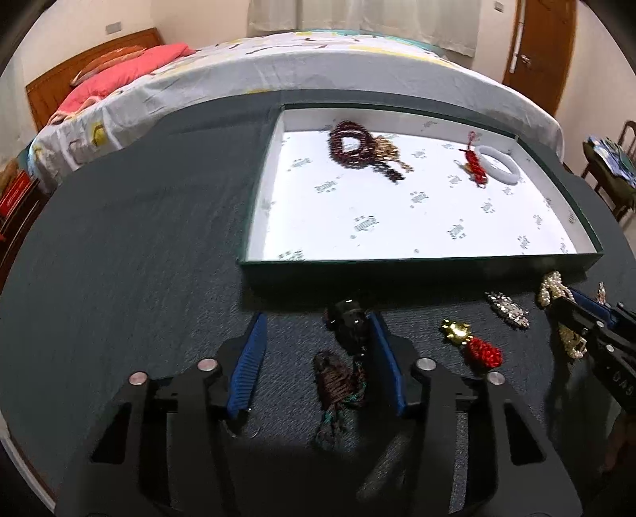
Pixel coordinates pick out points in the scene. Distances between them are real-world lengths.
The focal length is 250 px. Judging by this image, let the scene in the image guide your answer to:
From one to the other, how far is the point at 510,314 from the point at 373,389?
0.104 metres

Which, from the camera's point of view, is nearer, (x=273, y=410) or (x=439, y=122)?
(x=273, y=410)

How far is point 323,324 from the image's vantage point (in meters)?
0.129

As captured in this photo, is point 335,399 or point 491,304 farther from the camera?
point 491,304

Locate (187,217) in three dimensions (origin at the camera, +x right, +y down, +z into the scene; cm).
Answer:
(-10.7, -3.2, 17.8)

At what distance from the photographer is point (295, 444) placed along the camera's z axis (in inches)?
3.59

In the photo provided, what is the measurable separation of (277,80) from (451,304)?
1.699 feet

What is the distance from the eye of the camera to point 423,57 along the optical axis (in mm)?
391

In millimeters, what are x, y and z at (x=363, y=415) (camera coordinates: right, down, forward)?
(22, 77, 100)

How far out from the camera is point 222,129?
0.915 ft

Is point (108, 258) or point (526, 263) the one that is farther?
point (108, 258)

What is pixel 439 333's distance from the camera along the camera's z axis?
0.123 meters

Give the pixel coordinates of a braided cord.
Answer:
(336, 382)

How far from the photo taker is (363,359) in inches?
4.54

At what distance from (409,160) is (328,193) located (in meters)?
0.101

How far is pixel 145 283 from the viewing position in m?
0.141

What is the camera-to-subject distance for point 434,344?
0.120 metres

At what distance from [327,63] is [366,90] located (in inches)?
3.93
